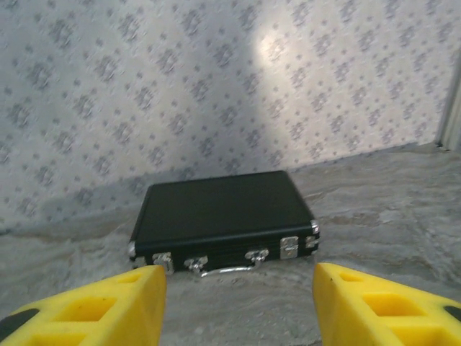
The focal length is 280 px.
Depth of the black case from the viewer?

18 inches

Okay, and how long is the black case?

11 inches

